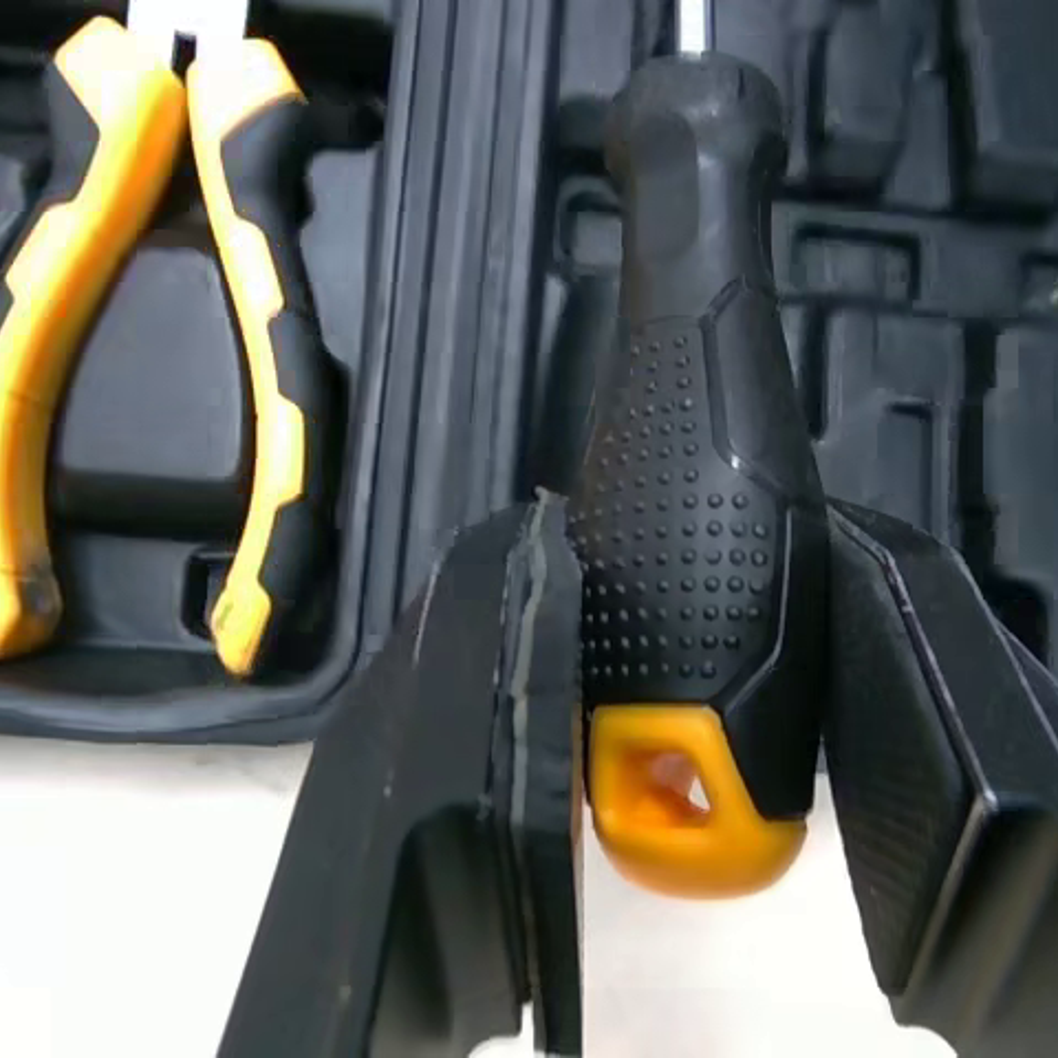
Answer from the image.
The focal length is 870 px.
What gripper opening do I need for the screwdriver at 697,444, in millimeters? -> approximately 23 mm
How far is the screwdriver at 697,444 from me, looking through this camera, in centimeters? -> approximately 8.1 cm
